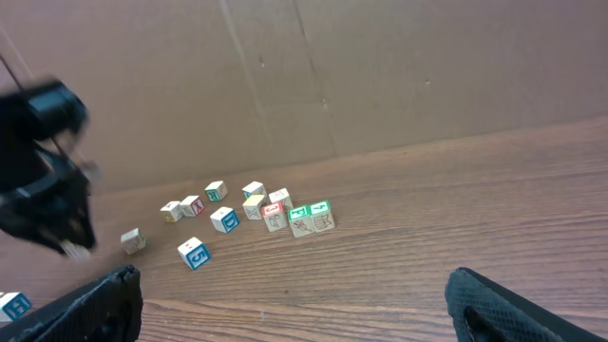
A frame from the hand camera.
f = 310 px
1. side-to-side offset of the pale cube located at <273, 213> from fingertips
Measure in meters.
left: 0.045
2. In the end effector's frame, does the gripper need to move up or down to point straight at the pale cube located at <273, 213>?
down
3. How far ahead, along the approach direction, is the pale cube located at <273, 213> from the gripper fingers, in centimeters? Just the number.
32.3
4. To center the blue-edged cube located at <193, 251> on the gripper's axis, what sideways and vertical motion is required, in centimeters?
left: 15.7 / down: 21.8
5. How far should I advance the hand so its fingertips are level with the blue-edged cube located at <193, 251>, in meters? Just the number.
0.279
